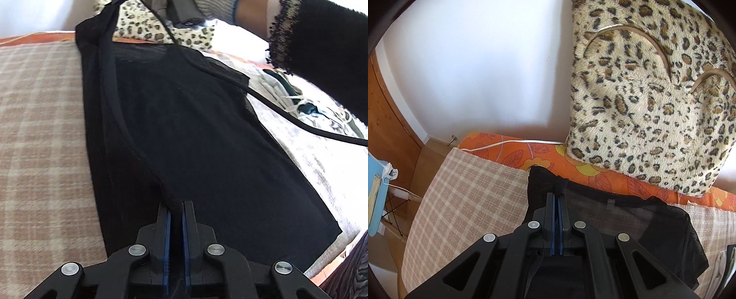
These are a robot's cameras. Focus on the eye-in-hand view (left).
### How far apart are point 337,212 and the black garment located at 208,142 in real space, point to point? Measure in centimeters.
Around 26.0 cm

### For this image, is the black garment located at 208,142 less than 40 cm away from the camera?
Yes

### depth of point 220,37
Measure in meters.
Around 0.716 m

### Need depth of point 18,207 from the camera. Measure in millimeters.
Around 156 mm

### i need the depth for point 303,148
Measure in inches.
Around 15.4 in

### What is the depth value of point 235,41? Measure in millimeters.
Around 750 mm

